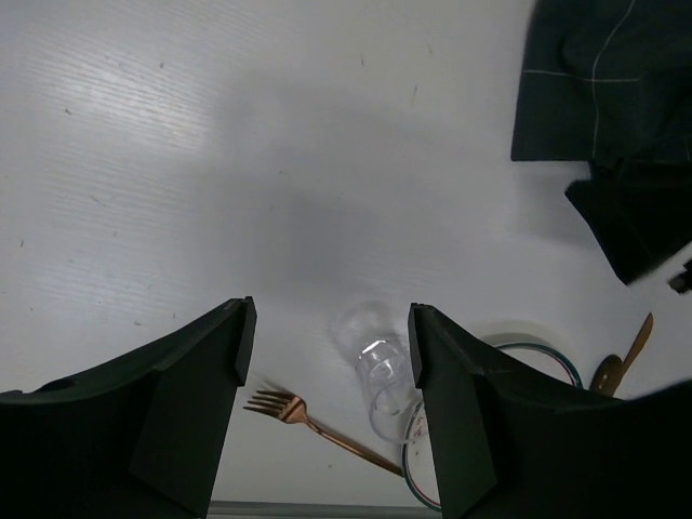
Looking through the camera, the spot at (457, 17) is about 30.2cm away.
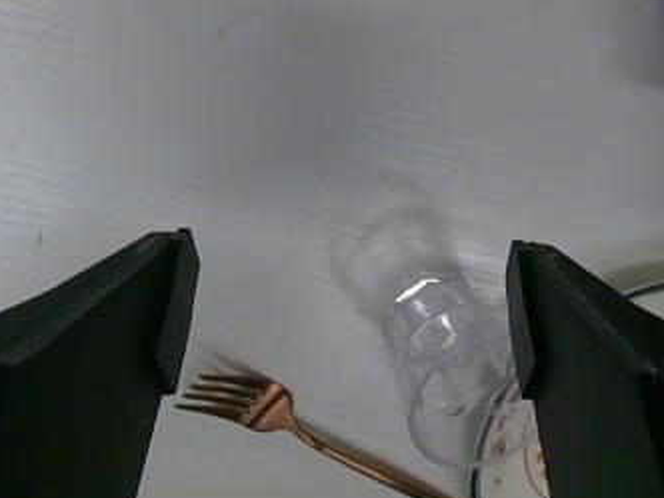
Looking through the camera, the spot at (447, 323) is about 37.8cm away.
